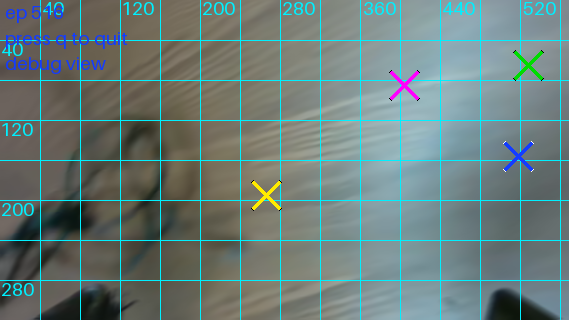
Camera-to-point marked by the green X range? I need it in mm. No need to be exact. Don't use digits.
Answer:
three hundred thirty-four millimetres
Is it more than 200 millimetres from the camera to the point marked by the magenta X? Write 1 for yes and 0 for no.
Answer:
1
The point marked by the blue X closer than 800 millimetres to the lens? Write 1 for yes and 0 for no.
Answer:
1
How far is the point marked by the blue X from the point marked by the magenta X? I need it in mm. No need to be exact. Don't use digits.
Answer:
one hundred twelve millimetres
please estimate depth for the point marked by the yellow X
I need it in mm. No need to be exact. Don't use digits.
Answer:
four hundred forty millimetres
